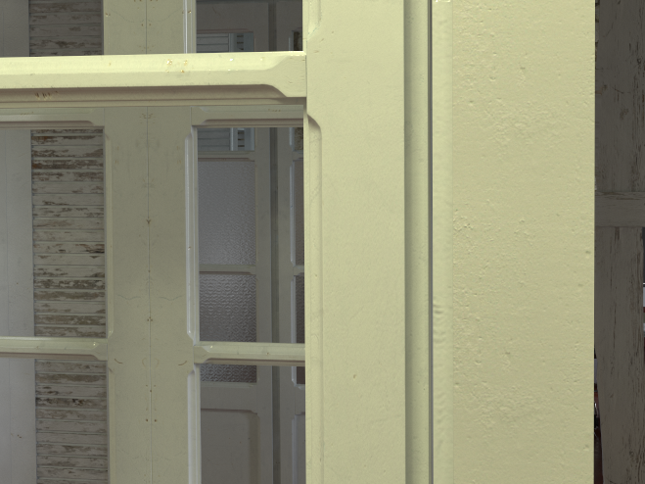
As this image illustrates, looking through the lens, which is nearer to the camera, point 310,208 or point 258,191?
point 310,208

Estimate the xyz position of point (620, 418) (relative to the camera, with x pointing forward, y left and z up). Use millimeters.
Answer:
(3038, -1024, -605)

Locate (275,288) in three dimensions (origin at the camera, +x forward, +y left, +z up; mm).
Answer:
(3161, 170, -166)

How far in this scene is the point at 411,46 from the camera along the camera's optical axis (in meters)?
0.68

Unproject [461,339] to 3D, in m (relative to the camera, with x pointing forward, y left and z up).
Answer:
(0.64, -0.10, -0.07)

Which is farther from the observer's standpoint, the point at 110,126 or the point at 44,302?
the point at 44,302

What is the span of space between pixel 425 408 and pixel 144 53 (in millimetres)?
1058

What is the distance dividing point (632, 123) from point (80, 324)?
6.92ft

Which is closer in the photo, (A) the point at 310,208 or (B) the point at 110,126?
(A) the point at 310,208

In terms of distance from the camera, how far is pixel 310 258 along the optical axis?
70 centimetres

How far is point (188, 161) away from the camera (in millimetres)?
1583

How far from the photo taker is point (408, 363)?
2.34 ft

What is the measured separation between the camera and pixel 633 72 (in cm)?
290

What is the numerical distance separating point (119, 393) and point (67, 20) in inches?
76.5

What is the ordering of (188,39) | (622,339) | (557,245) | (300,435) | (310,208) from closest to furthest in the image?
(557,245) < (310,208) < (188,39) < (622,339) < (300,435)

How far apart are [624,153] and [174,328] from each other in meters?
1.91

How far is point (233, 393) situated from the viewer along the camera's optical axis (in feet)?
10.5

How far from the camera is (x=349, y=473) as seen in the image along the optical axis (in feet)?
2.31

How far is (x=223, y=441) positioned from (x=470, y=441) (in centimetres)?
270

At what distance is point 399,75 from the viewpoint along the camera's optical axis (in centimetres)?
66

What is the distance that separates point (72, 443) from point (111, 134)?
2053 millimetres

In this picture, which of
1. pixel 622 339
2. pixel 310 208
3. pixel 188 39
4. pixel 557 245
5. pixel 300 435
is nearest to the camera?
pixel 557 245

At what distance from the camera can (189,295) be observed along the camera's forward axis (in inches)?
63.4
